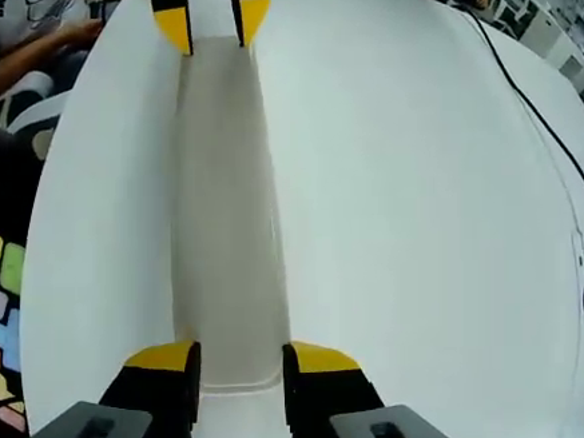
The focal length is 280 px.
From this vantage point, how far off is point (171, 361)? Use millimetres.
82 millimetres
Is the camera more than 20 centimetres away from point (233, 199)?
No
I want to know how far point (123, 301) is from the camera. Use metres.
0.139 metres
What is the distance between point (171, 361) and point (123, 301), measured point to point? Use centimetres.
8.2 centimetres
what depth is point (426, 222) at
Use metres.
0.187 metres
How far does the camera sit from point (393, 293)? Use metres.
0.167 metres
